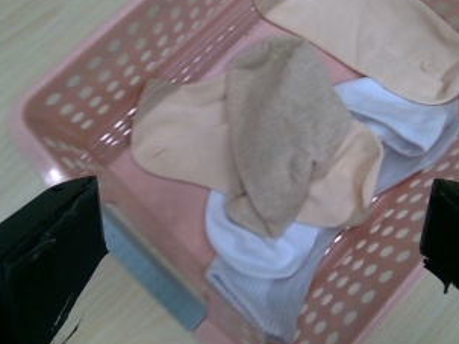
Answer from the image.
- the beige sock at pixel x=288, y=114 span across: 7.7 cm
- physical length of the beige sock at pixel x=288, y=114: 13.0 cm
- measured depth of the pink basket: 22.8 cm
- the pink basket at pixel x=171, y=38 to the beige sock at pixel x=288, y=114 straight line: 9.7 cm
